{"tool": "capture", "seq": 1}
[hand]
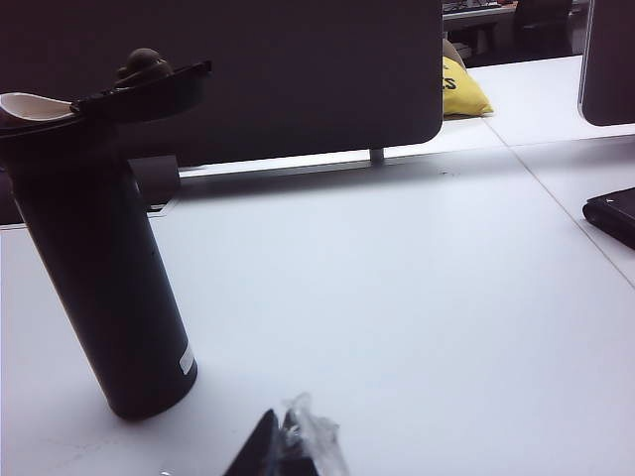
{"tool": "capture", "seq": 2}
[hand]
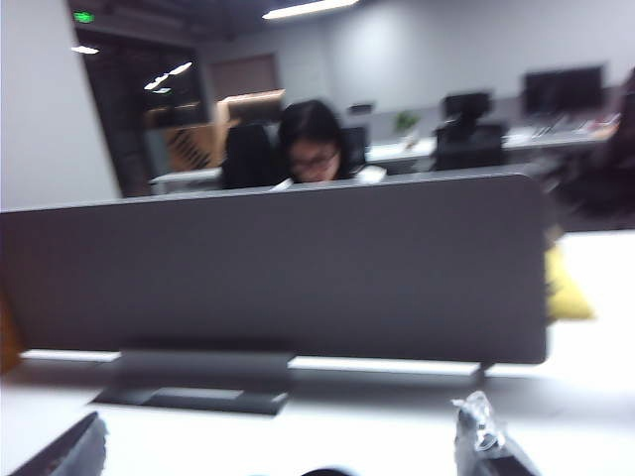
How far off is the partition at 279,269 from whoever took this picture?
~77.7 cm.
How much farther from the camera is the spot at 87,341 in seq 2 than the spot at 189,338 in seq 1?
57.5 cm.
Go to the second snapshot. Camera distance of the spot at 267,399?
~76.4 cm.
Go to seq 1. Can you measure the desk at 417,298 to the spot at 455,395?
~10.9 cm.
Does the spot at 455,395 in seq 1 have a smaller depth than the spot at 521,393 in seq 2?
Yes.
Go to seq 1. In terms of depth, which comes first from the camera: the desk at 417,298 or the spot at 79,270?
The spot at 79,270.
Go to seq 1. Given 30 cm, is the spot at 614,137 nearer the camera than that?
No.
